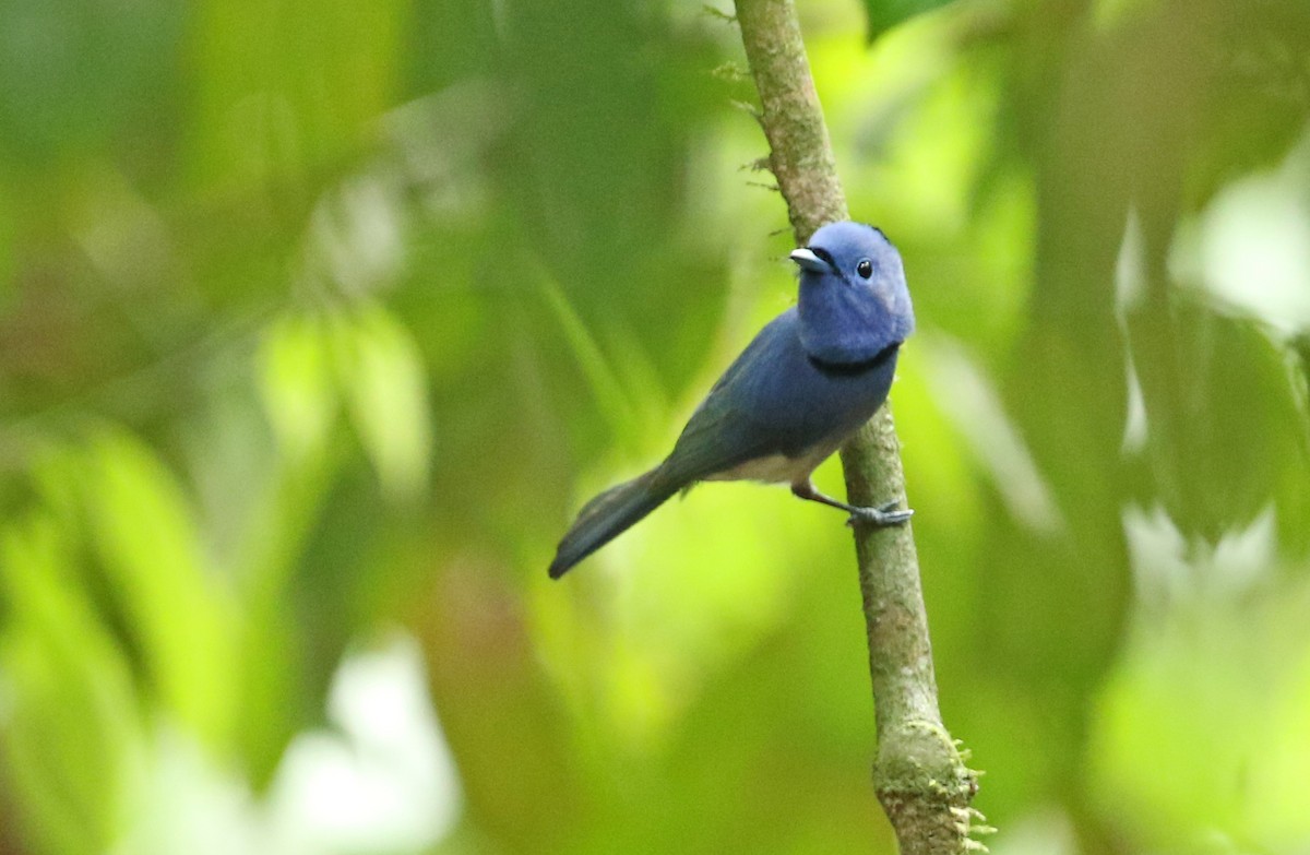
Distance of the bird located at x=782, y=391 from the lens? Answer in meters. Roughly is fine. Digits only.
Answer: 0.53
